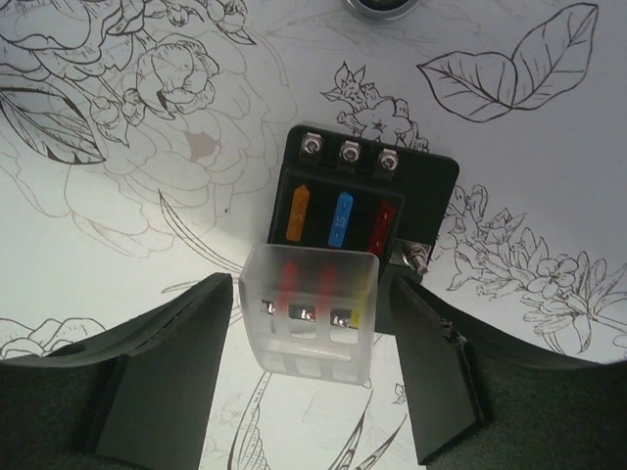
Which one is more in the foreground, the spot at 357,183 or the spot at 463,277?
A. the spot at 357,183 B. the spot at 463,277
A. the spot at 357,183
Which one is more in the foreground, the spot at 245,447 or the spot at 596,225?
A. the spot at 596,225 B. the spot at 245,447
A. the spot at 596,225
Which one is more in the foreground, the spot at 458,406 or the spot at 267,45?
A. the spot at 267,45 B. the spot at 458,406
B. the spot at 458,406
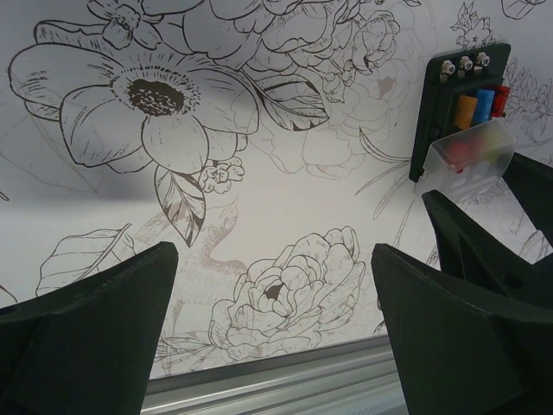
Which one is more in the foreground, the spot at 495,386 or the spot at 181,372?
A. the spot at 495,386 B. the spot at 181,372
A. the spot at 495,386
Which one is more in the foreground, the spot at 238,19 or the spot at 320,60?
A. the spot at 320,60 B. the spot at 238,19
B. the spot at 238,19
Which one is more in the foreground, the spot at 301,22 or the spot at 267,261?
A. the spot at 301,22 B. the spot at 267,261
A. the spot at 301,22
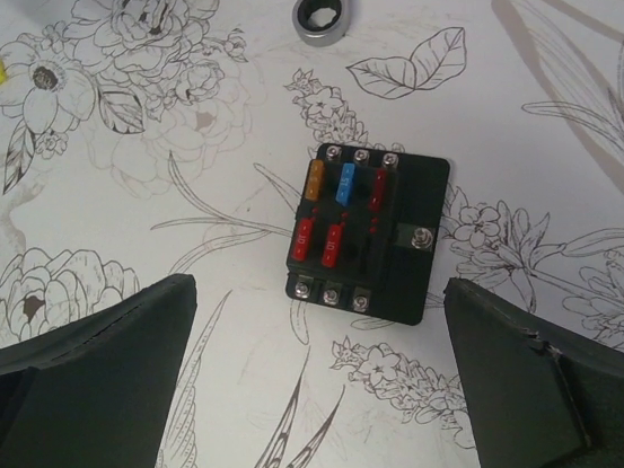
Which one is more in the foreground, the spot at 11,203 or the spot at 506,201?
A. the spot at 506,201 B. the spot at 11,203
A. the spot at 506,201
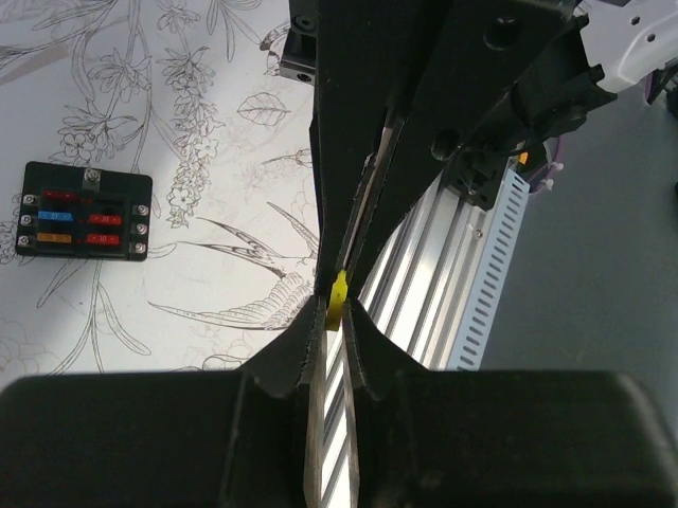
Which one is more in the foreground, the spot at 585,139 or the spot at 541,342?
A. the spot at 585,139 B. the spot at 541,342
B. the spot at 541,342
